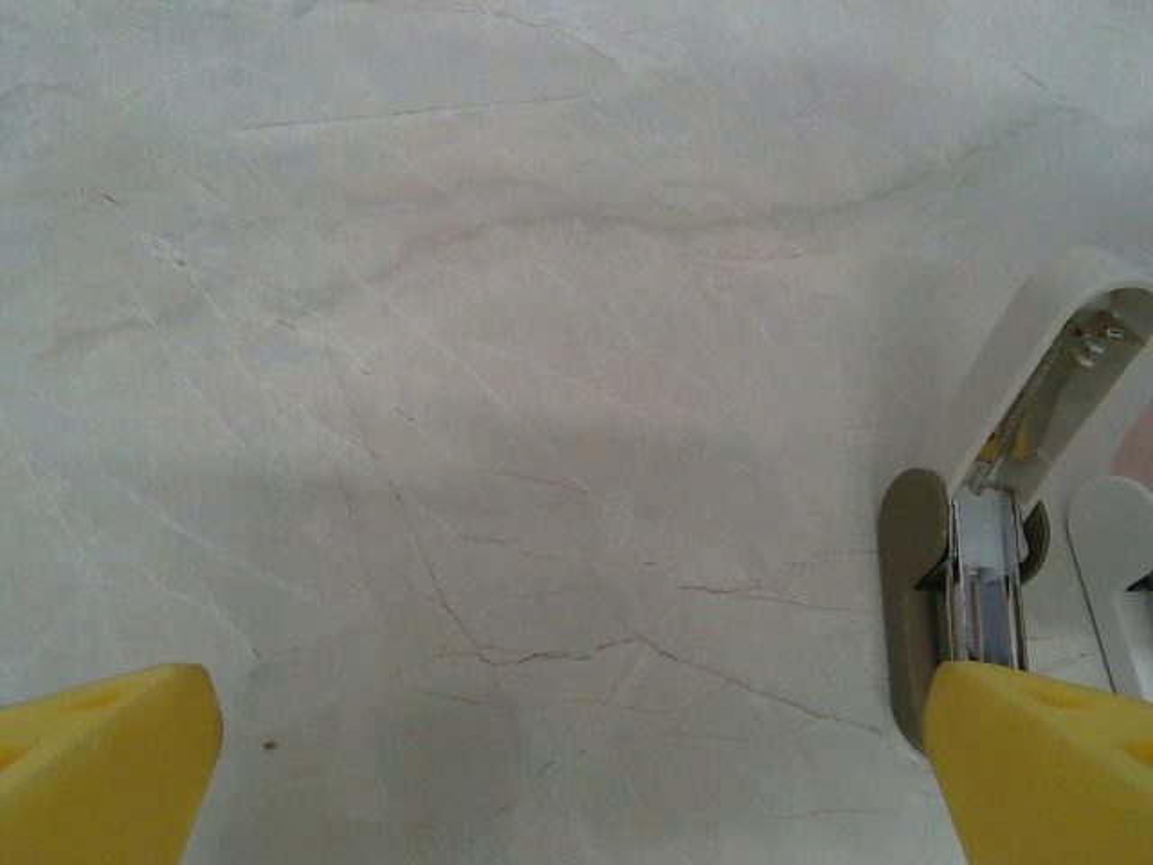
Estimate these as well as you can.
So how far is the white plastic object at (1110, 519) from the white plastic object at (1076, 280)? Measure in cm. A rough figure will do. ~8 cm
